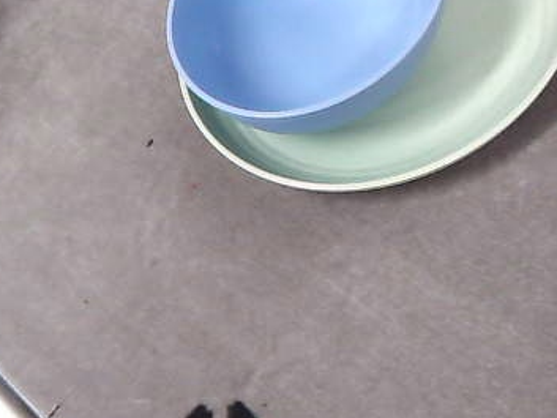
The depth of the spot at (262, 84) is 391 mm.
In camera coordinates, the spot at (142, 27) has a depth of 449 mm.
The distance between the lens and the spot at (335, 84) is 383 mm.
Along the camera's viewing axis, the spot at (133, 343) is 360 mm out.
